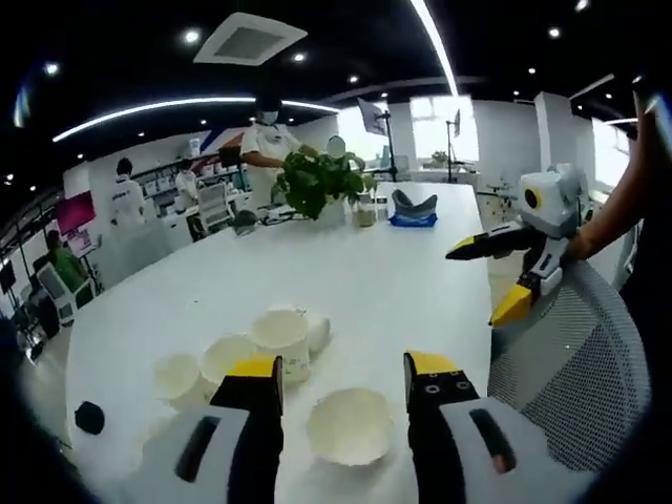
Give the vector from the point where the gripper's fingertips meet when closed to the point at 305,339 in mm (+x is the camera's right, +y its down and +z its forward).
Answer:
(-39, 52, 117)

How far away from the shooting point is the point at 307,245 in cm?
73.0

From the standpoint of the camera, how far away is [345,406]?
147mm

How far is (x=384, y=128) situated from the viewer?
2145mm

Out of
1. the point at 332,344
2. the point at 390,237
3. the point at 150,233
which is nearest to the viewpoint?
the point at 332,344

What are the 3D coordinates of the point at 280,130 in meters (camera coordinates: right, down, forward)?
(-0.481, -0.958, 1.545)

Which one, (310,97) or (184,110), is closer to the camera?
(184,110)

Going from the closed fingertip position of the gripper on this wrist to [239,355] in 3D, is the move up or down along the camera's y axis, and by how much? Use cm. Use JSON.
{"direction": "down", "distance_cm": 6.9}

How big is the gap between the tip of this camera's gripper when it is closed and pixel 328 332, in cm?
21.5

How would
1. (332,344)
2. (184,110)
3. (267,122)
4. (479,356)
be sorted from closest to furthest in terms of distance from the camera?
(479,356)
(332,344)
(267,122)
(184,110)

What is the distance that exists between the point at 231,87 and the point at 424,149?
4.591 metres

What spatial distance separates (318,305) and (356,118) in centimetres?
616.2

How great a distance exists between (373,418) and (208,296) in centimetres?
50.4

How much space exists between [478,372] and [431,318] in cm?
13.2

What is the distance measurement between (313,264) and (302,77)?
4599 mm

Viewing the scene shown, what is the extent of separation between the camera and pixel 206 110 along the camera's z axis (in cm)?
353.7

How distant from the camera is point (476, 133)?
156.95 inches

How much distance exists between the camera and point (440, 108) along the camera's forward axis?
427.6 centimetres

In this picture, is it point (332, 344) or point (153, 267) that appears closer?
point (332, 344)

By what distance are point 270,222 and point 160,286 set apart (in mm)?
623

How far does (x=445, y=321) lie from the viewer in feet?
1.075

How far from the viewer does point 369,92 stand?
442.0cm

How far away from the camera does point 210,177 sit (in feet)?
13.992

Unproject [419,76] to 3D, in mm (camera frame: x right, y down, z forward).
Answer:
(1720, -3838, 3536)

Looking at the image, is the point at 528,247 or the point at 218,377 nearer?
the point at 218,377

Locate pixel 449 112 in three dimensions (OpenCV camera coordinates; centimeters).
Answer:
(265.0, -336.1, 417.7)

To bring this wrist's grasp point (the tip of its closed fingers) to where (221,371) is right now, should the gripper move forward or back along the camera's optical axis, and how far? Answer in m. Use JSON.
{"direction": "forward", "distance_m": 0.065}
